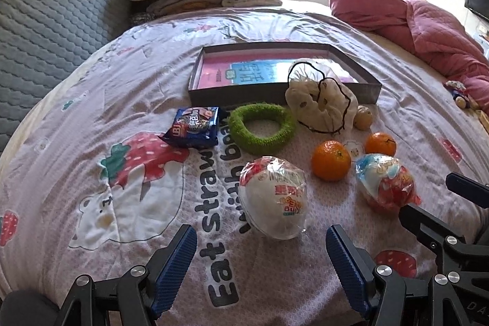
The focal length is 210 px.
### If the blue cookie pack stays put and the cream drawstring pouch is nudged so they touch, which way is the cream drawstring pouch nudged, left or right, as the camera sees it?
left

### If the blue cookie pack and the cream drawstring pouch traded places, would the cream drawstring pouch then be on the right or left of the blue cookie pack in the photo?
left

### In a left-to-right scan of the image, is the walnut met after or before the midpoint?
after

